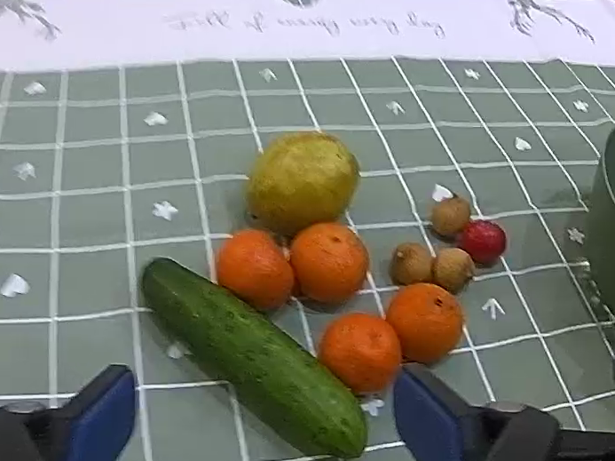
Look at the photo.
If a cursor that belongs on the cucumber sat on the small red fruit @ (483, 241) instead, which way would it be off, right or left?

right

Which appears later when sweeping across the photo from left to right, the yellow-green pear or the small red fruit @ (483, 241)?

the small red fruit

